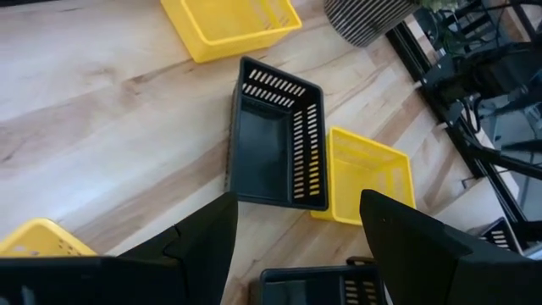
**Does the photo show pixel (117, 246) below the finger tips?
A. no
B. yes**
B. yes

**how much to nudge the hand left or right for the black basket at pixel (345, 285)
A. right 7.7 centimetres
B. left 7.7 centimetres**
A. right 7.7 centimetres

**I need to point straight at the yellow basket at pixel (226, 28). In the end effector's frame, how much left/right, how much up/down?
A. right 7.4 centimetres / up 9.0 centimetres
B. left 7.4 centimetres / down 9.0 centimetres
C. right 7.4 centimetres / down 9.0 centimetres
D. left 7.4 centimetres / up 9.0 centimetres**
D. left 7.4 centimetres / up 9.0 centimetres

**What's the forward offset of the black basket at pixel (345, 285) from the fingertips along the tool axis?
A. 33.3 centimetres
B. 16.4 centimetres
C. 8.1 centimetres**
B. 16.4 centimetres

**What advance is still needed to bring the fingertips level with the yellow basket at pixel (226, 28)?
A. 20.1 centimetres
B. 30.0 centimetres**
B. 30.0 centimetres

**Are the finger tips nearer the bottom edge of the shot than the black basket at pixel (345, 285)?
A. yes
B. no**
B. no

